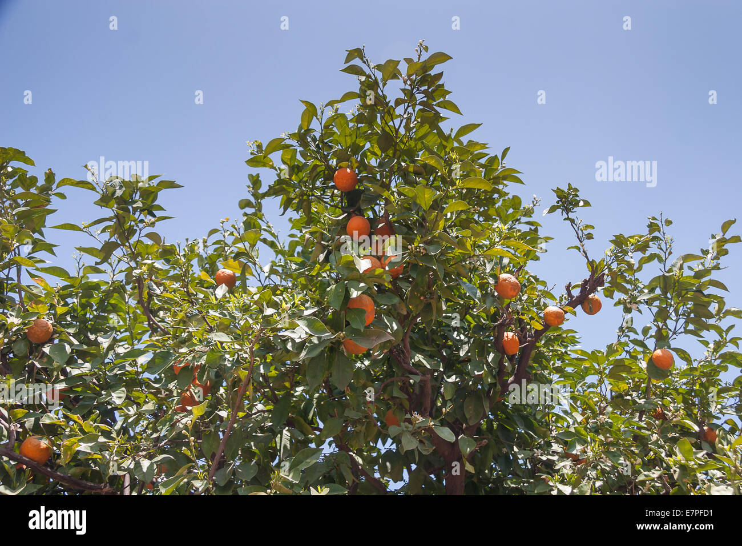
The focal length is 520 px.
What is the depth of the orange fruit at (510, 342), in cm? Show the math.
Opposite edges: (510, 331), (510, 355)
Physical size ~ 11.9 cm
Size in the image = 355 - 331 = 24 px
Depth = focal length * physical size / size in the image = 520 * 11.9 / 24 = 257.8 cm
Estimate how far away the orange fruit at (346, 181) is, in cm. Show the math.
Opposite edges: (345, 167), (345, 192)
Physical size ~ 12.9 cm
Size in the image = 192 - 167 = 25 px
Depth = focal length * physical size / size in the image = 520 * 12.9 / 25 = 268.3 cm
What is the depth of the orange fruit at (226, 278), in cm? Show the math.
Opposite edges: (215, 274), (235, 282)
Physical size ~ 12.7 cm
Size in the image = sqrt((235 - 215)**2 + (282 - 274)**2) = 22 px
Depth = focal length * physical size / size in the image = 520 * 12.7 / 22 = 300.2 cm
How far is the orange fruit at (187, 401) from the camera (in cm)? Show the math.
Opposite edges: (175, 409), (195, 397)
Physical size ~ 11.7 cm
Size in the image = sqrt((195 - 175)**2 + (409 - 397)**2) = 23 px
Depth = focal length * physical size / size in the image = 520 * 11.7 / 23 = 264.5 cm
